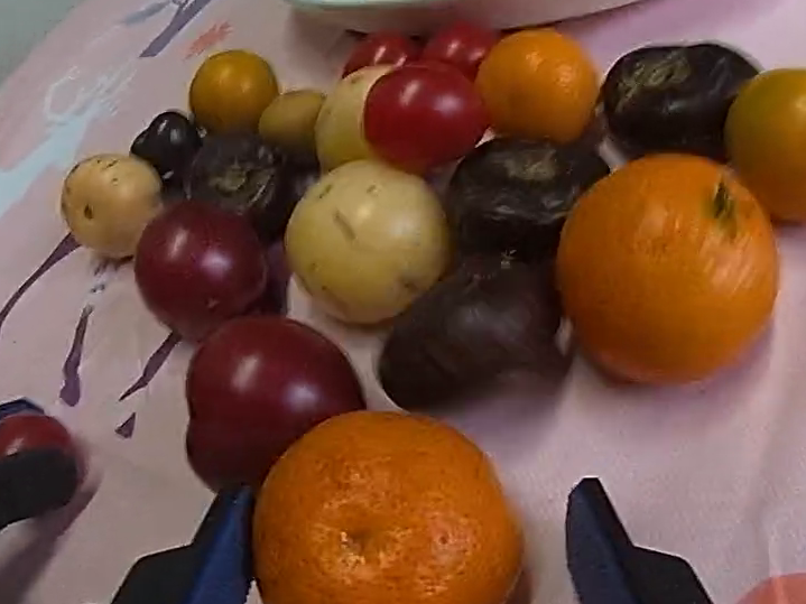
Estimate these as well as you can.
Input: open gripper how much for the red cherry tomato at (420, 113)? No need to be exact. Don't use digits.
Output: three centimetres
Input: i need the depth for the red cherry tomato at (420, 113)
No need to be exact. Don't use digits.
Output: sixteen centimetres
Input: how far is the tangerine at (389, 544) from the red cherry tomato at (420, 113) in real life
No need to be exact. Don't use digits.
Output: eleven centimetres
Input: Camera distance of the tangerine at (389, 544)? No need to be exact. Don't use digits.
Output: ten centimetres
